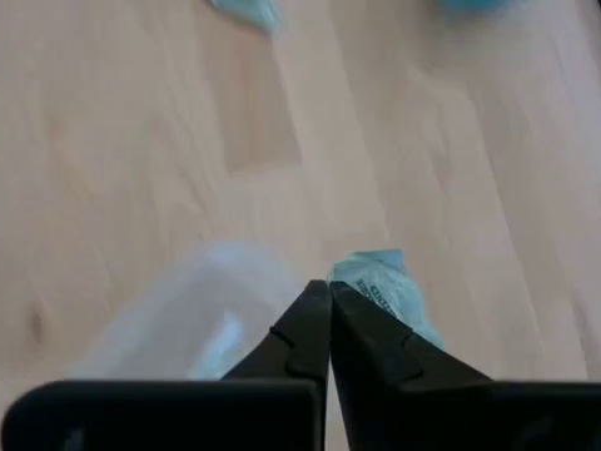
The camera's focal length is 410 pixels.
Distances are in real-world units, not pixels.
1. Please determine how far apart pixel (97, 189) and pixel (66, 98) are. Round it.
~2 in
2. Please determine how far apart pixel (102, 193) and pixel (309, 312) are. Round it.
~7 in
3. Please determine how far apart pixel (24, 53) and pixel (339, 206) are. Round it.
~8 in
4. Less than 5.9 in between the lens and pixel (71, 358)? Return a boolean.
false
5. Find the depth of pixel (66, 98). Round it.
~9 in
6. depth check: pixel (309, 312) beyond pixel (24, 53)? Return a boolean.
false
7. Looking at this photo, what's the depth of pixel (339, 206)? Round it.
~10 in
